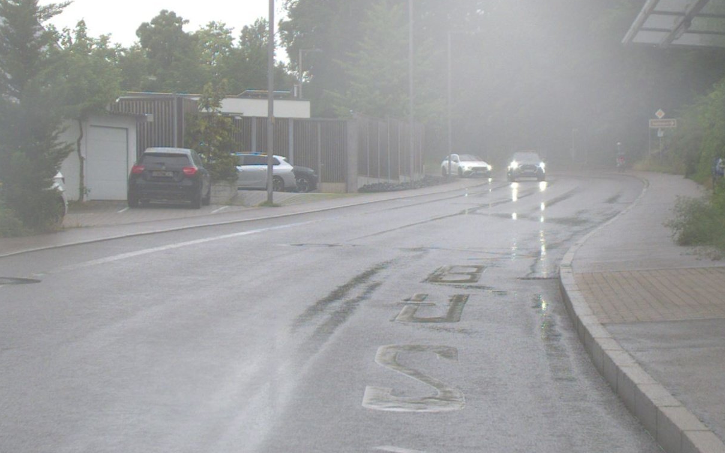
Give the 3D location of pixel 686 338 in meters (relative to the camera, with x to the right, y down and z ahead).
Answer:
(2.26, 0.78, 14.45)

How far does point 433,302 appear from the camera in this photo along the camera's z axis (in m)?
20.6

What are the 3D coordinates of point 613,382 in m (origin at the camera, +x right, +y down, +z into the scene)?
(1.65, 1.02, 13.65)

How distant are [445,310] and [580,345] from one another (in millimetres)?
3652

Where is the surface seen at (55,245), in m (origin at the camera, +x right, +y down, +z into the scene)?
(-4.43, 0.27, 29.59)

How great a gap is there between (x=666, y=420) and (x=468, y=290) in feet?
35.9

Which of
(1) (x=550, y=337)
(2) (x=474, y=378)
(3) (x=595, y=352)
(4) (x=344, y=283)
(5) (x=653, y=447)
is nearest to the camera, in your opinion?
(5) (x=653, y=447)

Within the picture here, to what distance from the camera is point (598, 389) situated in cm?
1295

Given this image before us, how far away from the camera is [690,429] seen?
10.1 metres

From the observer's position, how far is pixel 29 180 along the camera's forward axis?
113 feet

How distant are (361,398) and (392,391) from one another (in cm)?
47

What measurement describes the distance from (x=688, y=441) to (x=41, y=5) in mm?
25480

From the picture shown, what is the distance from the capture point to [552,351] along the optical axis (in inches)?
612

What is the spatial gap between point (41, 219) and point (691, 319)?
19.7 meters

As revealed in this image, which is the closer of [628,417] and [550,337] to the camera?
[628,417]

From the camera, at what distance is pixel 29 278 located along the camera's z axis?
23.0m

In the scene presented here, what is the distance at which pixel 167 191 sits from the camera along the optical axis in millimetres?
49485

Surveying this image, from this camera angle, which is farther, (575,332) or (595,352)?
(575,332)

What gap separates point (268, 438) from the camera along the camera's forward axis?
10.8m

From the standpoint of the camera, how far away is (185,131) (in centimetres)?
6227

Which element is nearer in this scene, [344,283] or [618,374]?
[618,374]

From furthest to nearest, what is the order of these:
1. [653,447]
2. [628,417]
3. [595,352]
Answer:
[595,352], [628,417], [653,447]

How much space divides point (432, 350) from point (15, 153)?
19854 mm
